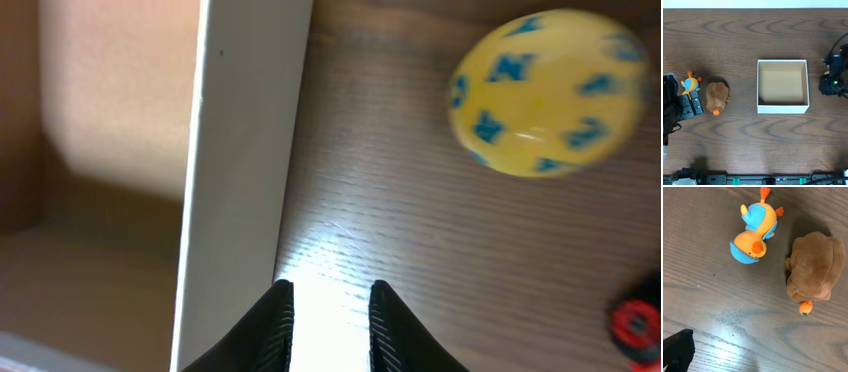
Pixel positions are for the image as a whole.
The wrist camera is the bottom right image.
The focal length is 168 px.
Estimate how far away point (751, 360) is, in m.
0.29
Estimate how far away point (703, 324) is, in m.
0.29
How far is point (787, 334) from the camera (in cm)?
30.0
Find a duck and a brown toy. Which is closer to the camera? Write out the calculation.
Duck: at (753, 233), depth: about 25.6 cm
Brown toy: at (816, 267), depth: about 22.5 cm
Compare the depths: 22.5 < 25.6
Closer: brown toy
